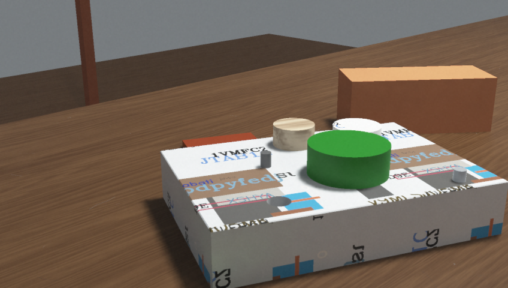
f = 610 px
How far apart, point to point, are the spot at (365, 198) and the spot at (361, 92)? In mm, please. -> 202 mm
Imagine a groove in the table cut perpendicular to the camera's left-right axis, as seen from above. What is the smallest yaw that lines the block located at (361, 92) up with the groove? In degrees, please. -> 85°
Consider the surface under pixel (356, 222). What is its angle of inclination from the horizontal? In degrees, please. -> 90°
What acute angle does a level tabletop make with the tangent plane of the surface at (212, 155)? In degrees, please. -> 0°
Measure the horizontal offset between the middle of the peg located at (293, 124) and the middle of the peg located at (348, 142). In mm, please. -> 58 mm
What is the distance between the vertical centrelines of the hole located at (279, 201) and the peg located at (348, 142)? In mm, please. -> 57 mm
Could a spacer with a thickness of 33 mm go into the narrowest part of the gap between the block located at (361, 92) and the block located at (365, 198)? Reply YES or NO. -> YES
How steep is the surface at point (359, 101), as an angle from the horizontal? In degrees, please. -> 90°
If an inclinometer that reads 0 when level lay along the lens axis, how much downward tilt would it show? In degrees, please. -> 19°
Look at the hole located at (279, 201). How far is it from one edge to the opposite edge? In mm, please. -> 13 mm
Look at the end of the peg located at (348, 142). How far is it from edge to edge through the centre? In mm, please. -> 47 mm
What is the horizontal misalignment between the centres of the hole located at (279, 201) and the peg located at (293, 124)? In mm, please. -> 90 mm
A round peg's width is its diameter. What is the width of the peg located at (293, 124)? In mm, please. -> 27 mm
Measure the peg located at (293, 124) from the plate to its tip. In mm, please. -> 14 mm
